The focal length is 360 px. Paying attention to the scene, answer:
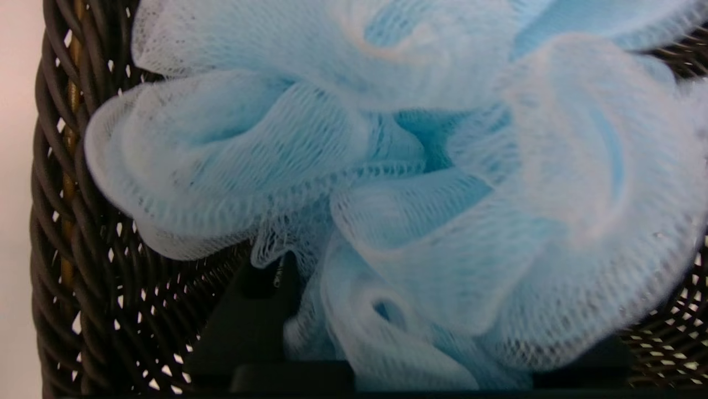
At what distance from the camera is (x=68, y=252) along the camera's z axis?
9.6cm

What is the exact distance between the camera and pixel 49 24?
0.298 feet

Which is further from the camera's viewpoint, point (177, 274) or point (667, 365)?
point (667, 365)

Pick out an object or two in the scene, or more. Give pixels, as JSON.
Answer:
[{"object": "puff", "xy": [387, 182]}]

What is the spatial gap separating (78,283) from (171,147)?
0.048m

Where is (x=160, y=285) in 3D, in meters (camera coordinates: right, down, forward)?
(-0.069, 0.030, 0.127)

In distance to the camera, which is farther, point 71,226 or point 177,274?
point 177,274

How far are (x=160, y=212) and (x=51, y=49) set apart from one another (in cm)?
5.2

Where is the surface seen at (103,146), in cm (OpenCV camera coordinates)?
(-6.4, -1.4, 9.1)

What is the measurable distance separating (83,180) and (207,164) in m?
0.036

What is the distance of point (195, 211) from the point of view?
0.291 ft

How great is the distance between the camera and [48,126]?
9.1cm

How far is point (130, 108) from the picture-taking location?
92mm

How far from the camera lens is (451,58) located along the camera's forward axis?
86 mm

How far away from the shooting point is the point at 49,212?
0.094 metres

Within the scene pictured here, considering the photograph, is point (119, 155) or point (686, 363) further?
point (686, 363)

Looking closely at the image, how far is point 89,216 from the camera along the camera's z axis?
0.319ft

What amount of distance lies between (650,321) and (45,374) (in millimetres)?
267
